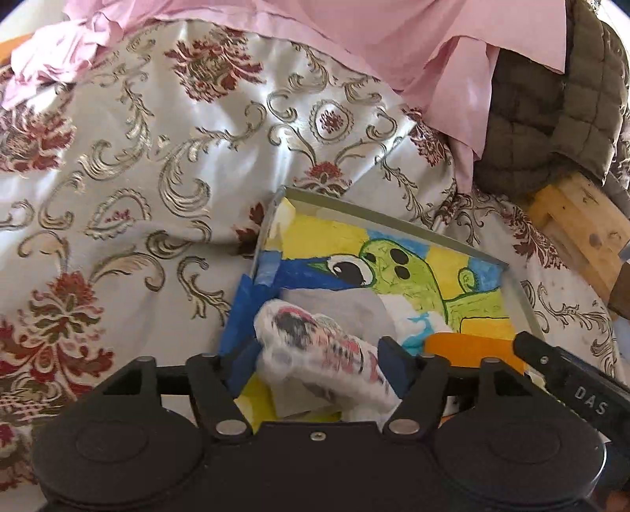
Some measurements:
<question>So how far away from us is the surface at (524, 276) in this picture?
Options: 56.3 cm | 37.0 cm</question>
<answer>37.0 cm</answer>
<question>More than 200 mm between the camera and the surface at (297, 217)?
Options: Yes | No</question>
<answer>Yes</answer>
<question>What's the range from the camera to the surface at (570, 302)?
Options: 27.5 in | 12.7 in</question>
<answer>12.7 in</answer>
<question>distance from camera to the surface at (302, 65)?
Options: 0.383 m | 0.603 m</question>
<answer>0.383 m</answer>
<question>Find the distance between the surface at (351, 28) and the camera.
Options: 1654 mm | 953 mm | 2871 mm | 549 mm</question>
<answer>549 mm</answer>
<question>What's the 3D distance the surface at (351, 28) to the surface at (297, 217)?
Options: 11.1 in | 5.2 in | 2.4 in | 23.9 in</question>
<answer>23.9 in</answer>
